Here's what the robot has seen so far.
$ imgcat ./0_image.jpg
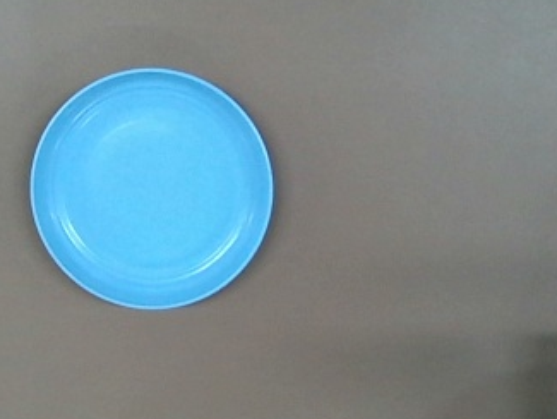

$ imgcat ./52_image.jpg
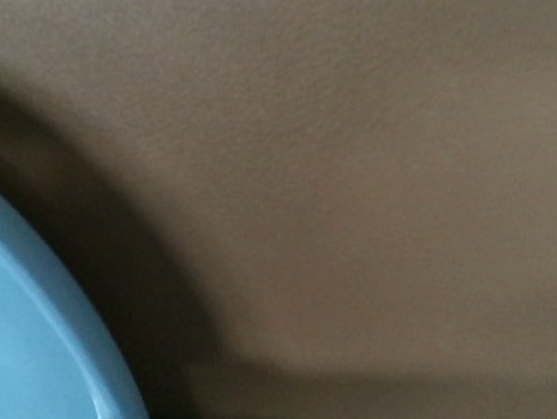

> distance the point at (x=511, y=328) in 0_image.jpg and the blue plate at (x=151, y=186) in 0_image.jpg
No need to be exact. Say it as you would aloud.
Thirty-five centimetres
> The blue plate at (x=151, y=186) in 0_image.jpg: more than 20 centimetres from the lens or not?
Yes
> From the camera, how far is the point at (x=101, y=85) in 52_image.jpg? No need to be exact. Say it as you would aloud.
Twelve centimetres
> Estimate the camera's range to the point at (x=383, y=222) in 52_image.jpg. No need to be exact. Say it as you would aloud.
Twelve centimetres
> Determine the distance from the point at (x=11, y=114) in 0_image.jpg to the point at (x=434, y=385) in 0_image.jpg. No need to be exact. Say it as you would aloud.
Forty-four centimetres
